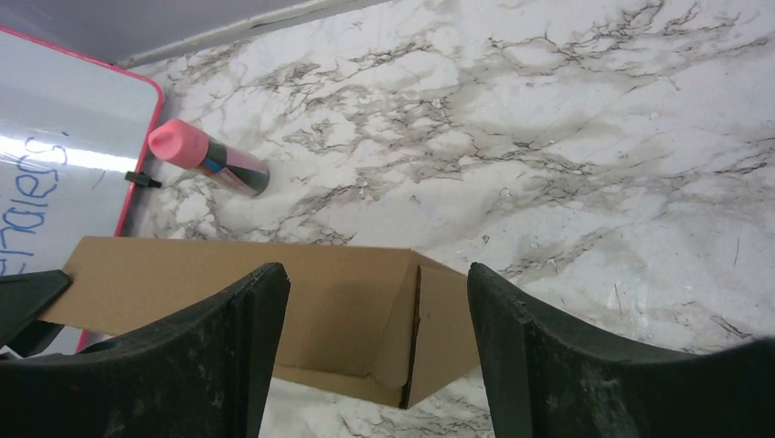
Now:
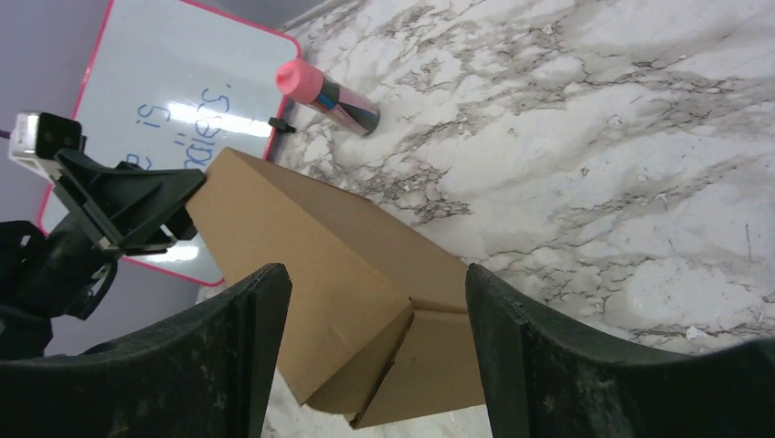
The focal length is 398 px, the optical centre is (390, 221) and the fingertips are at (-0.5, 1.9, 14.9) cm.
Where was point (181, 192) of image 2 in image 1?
[34, 305]
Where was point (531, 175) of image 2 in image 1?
[438, 242]
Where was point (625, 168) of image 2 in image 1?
[519, 236]
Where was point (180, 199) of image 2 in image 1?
[35, 308]
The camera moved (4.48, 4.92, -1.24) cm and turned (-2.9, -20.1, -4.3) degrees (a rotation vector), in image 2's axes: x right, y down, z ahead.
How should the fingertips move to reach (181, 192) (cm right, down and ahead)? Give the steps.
In image 1: (34, 305)
Lens distortion: small
Corrected for the turn = (34, 305) rotated by (2.9, 20.1, 4.3) degrees = (230, 253)
Shift in y = 253 - 192 = 61 px
Pixels from centre = 253 - 221 = 32 px
Depth = (focal length * move down - pixels from centre * move ahead) / shift = (398 * 4.92 - 32 * (-1.24)) / 61 = (1958.16 - (-39.68)) / 61 = 1997.84 / 61 = 32.8 cm
Right of the camera ≈ -17.4 cm
Down from the camera ≈ -2.4 cm
From the fingertips = (right, down, depth) - fingertips = (-17.4, -2.4, 32.8) - (-0.5, 1.9, 14.9) = (-16.9, -4.3, 17.9) cm
Is that point where the fingertips would close? no
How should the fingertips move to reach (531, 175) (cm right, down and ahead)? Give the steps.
In image 1: (438, 242)
Lens distortion: small
Corrected for the turn = (438, 242) rotated by (2.9, 20.1, 4.3) degrees = (591, 232)
Shift in x = 591 - 531 = 60 px
Pixels from centre = 591 - 390 = 201 px
Depth = (focal length * move right - pixels from centre * move ahead) / shift = (398 * 4.48 - 201 * (-1.24)) / 60 = (1783.04 - (-249.24)) / 60 = 2032.28 / 60 = 33.9 cm
Right of the camera = (x - centre x) * depth / focal length = (531 - 390) * 33.9 / 398 = 12.0 cm
Down from the camera = (y - centre y) * depth / focal length = (175 - 221) * 33.9 / 398 = -3.9 cm
From the fingertips = (right, down, depth) - fingertips = (12.0, -3.9, 33.9) - (-0.5, 1.9, 14.9) = (12.5, -5.8, 19.0) cm
Is that point where the fingertips would close? no
